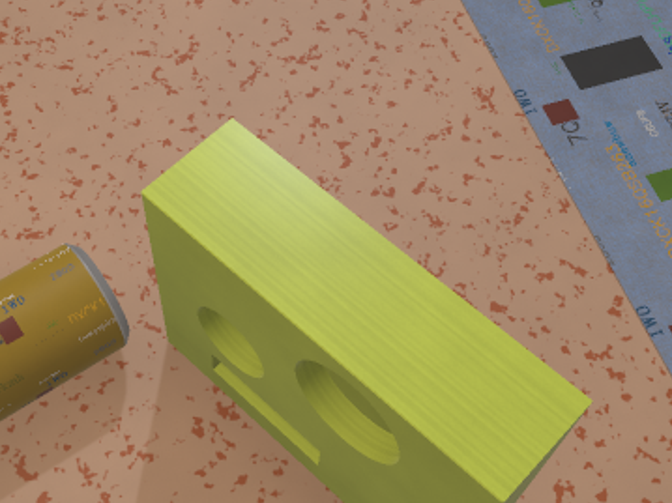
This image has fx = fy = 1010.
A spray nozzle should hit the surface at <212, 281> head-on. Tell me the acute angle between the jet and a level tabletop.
0°.

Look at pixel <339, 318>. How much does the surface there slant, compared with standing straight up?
90°.

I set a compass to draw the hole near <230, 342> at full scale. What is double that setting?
0.04 meters.

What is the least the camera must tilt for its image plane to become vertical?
59°.

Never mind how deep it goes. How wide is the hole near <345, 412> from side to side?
0.05 meters.

